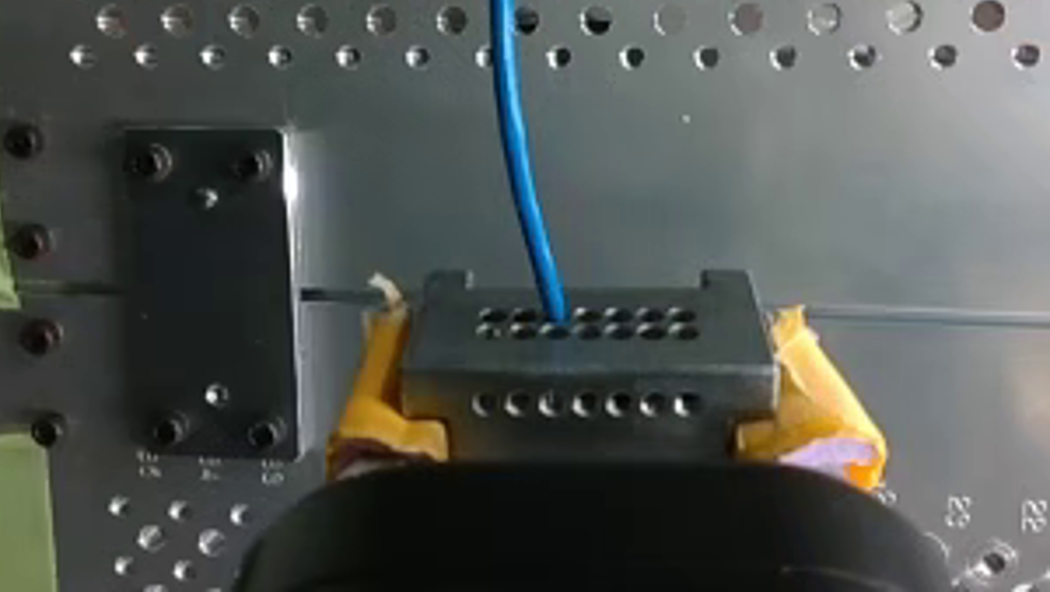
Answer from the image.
### real length of the black screwed plate at (208, 285), in millimetres? Digits only.
98

